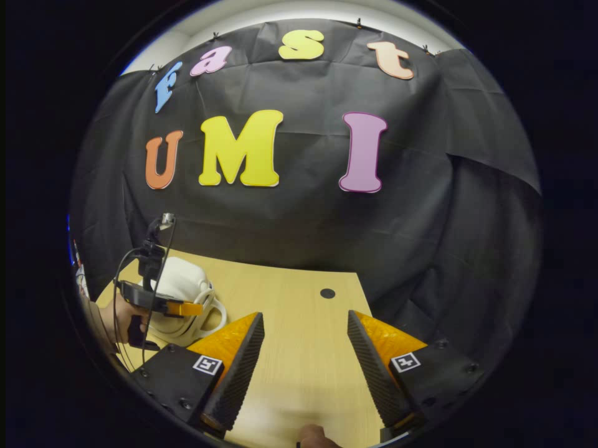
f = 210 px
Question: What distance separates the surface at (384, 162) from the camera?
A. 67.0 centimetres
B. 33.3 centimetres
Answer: A

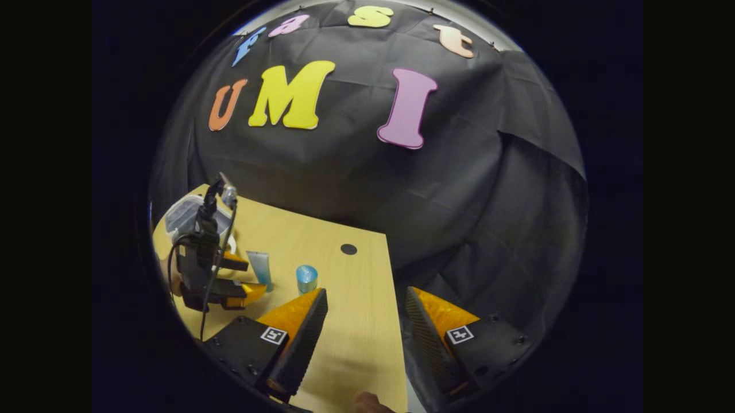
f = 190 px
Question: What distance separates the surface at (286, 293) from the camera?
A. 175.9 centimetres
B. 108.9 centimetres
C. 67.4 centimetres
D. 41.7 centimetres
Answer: D

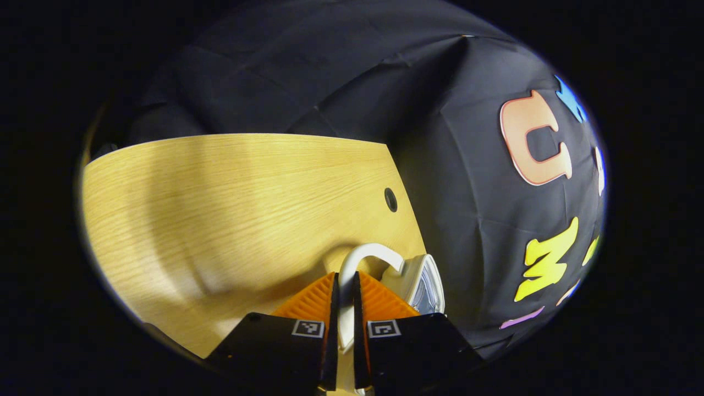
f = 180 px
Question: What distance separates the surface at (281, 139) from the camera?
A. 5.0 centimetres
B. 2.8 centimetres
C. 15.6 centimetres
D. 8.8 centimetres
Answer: C

